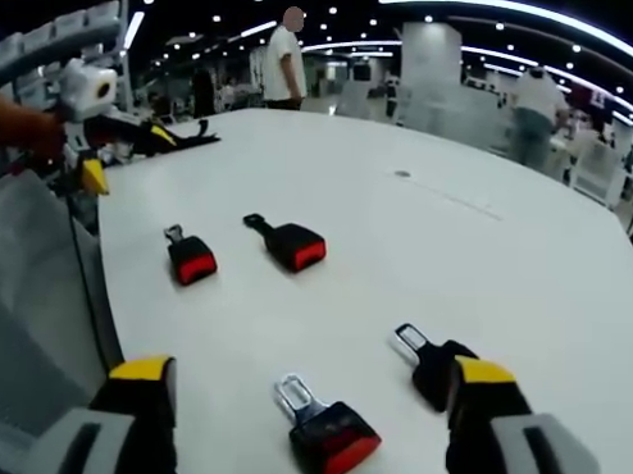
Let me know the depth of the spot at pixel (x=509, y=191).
56.8 centimetres
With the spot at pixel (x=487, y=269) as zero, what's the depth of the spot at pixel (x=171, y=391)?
-23.2 centimetres
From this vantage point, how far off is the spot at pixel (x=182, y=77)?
472.7 centimetres
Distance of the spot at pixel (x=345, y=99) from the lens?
189.9 centimetres
